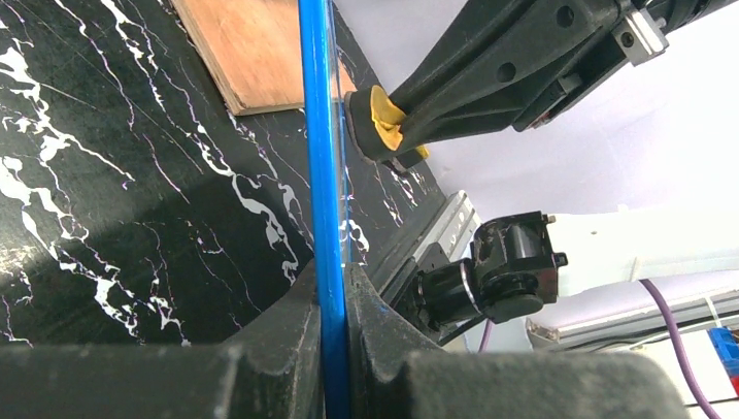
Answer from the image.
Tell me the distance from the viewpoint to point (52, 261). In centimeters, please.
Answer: Approximately 21.2 cm.
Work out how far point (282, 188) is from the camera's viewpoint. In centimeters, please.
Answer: It's about 38.5 cm away.
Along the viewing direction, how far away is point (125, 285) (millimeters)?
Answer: Approximately 238 mm.
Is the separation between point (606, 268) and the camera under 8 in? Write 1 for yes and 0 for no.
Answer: 0
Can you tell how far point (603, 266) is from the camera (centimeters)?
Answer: About 39.4 cm.
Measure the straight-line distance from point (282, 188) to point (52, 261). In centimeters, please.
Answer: Around 19.8 cm, point to point.
